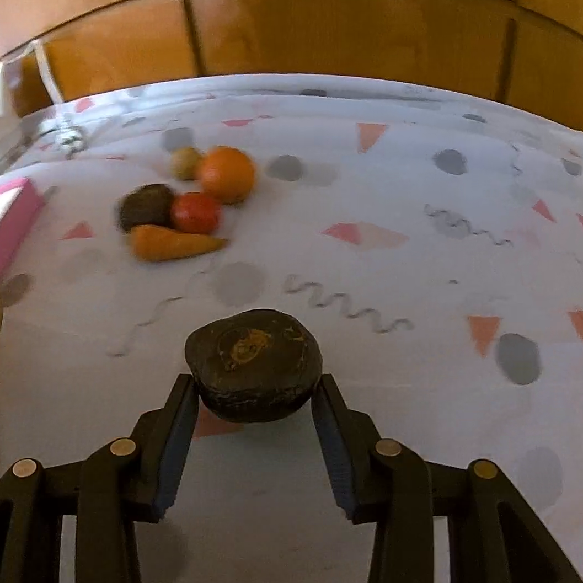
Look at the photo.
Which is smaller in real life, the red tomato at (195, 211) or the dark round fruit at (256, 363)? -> red tomato
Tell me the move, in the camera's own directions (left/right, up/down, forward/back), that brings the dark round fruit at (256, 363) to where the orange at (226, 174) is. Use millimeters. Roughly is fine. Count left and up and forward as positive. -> 18, 99, 98
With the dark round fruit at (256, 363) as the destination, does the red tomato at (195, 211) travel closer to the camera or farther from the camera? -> closer
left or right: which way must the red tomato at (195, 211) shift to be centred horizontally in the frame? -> right
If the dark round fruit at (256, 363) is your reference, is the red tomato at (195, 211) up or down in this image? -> up
